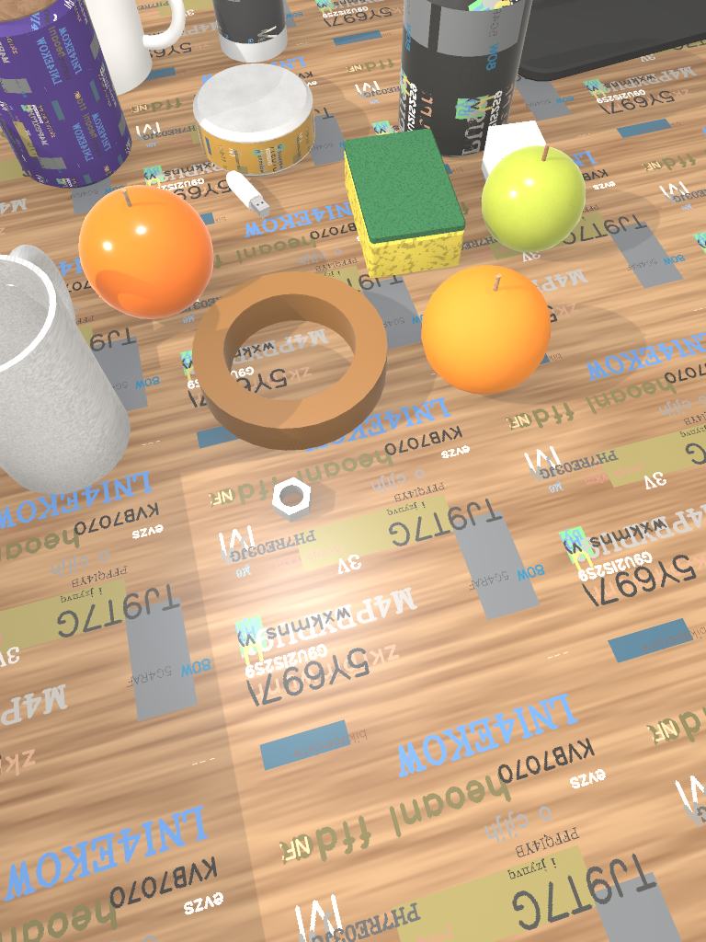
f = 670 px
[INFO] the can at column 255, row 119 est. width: 0.081 meters
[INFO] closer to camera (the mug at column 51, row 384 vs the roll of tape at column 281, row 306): the mug
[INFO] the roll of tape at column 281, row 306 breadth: 0.110 meters
